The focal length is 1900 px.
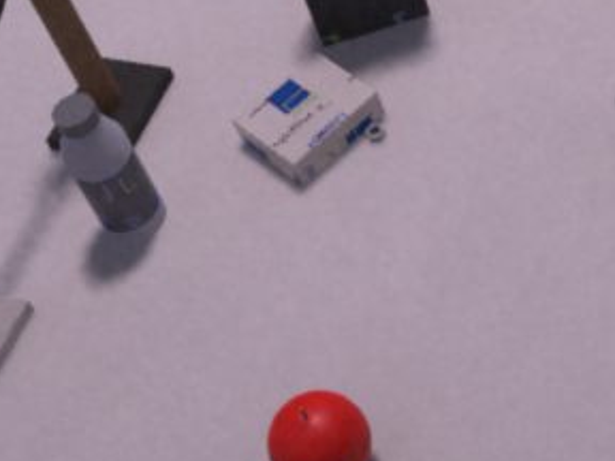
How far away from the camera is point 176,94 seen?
4.842ft

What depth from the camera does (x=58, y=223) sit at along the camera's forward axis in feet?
4.689

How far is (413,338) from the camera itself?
127.7 cm

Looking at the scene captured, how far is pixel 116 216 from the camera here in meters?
1.371
